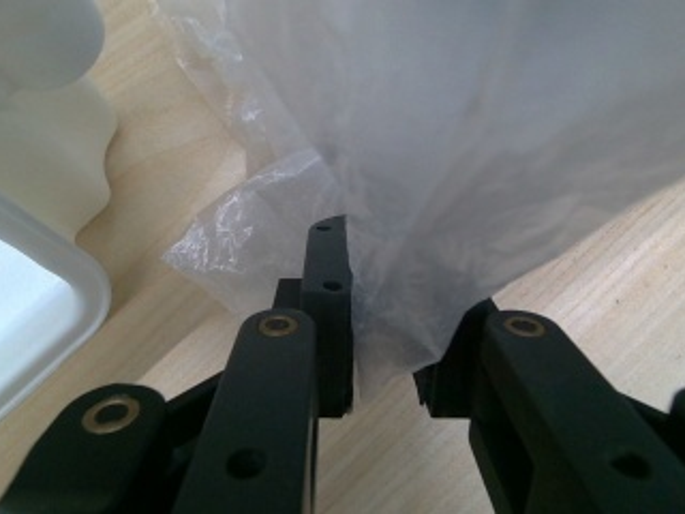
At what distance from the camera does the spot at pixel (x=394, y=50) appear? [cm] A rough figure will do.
That's 12 cm.
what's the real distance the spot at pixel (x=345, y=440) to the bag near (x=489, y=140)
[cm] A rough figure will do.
Around 8 cm, point to point.
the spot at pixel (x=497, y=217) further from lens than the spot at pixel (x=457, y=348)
Yes.
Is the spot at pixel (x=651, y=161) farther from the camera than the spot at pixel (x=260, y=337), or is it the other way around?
the spot at pixel (x=651, y=161)
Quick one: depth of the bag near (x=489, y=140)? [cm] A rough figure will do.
11 cm, roughly.
